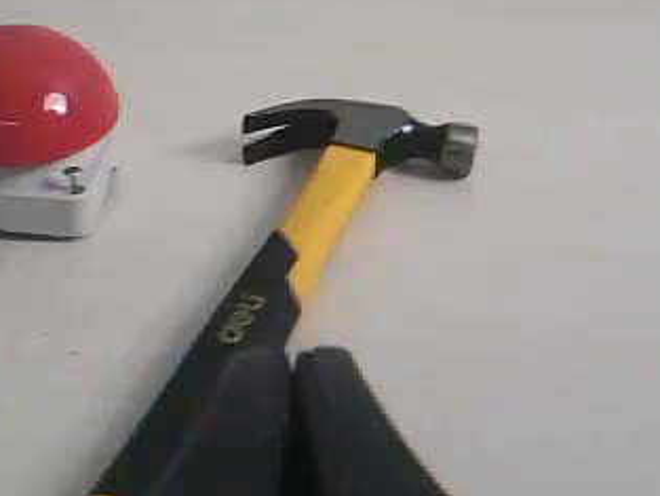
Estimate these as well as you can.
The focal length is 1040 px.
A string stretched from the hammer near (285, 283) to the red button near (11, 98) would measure 5 in.
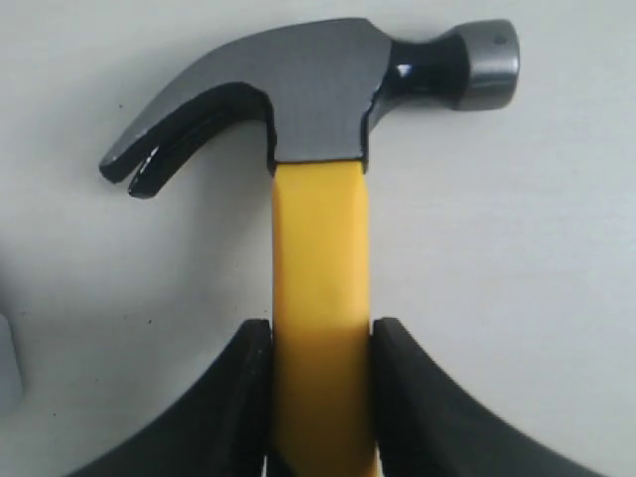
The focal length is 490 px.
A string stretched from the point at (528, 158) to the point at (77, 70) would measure 6 in.
